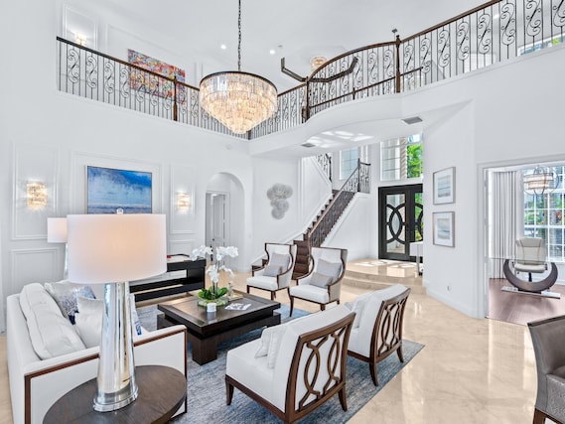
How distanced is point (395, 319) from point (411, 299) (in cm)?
283

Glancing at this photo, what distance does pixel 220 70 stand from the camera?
8.49 meters

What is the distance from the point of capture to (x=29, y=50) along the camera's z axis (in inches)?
194

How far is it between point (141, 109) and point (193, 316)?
587cm

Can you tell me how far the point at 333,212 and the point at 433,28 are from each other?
198 inches

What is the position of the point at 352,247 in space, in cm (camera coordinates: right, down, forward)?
(208, 106, 894)

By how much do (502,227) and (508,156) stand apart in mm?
3334

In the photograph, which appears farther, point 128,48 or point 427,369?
point 128,48

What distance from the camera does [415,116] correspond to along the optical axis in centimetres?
507

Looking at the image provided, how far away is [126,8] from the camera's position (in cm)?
647

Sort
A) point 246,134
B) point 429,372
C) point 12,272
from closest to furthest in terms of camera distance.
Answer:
1. point 429,372
2. point 12,272
3. point 246,134

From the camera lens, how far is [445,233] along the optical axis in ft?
17.1

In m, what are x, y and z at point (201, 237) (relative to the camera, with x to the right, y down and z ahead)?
(-1.87, 0.60, 7.09)

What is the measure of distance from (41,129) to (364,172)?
8.19 metres

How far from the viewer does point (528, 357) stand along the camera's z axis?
3.21 meters

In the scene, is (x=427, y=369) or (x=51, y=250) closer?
(x=427, y=369)

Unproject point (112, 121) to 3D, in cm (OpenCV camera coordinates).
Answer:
(-319, -171, 586)

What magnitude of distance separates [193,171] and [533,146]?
616 cm

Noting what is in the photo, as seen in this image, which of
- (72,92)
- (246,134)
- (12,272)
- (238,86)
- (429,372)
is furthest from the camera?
(246,134)

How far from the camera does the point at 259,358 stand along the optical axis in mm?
2329

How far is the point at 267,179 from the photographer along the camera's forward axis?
28.2 ft

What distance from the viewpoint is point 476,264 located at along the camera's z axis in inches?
175

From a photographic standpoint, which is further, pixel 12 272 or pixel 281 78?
pixel 281 78
